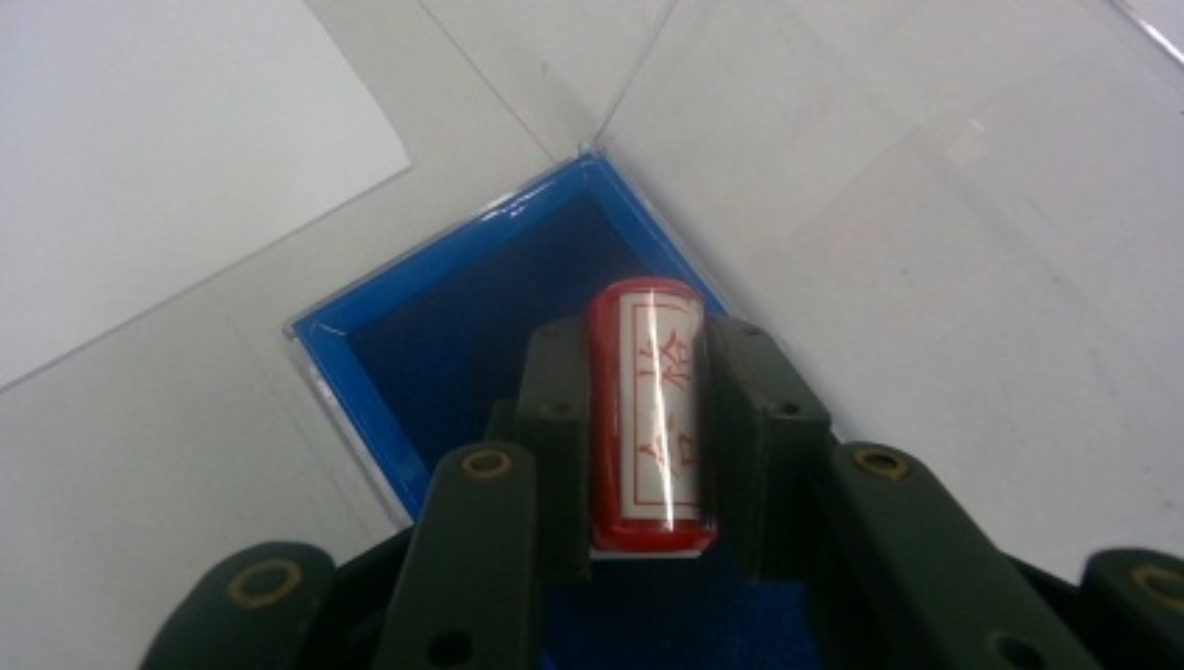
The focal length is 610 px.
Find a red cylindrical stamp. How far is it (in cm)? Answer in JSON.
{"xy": [652, 520], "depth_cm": 8.6}
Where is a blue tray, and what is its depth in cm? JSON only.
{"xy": [411, 341], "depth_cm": 13.3}
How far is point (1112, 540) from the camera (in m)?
0.152
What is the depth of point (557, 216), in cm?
14.6
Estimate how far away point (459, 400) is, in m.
0.131
